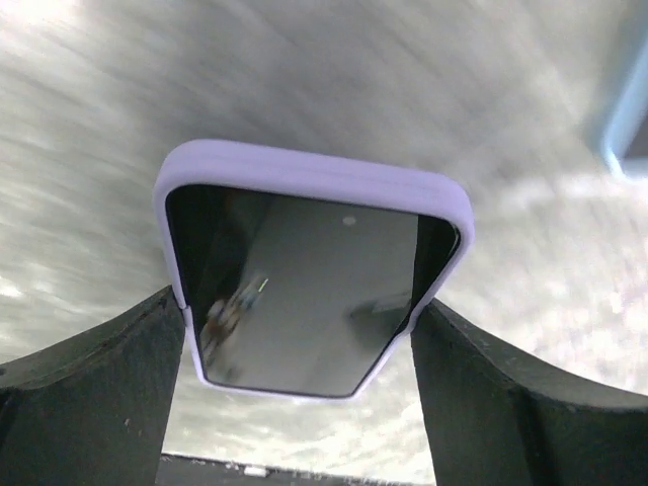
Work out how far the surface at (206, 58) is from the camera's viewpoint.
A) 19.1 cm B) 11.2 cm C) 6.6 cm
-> B
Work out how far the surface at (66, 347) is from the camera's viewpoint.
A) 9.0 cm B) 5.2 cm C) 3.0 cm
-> A
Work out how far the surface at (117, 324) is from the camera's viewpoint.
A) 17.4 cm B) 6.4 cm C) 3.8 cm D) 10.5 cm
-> D
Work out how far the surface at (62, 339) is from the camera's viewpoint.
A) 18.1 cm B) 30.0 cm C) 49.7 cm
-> A
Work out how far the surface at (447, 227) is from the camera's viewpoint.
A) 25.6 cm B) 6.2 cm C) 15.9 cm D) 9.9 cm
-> D
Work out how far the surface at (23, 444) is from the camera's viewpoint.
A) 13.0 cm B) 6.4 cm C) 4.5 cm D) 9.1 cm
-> B
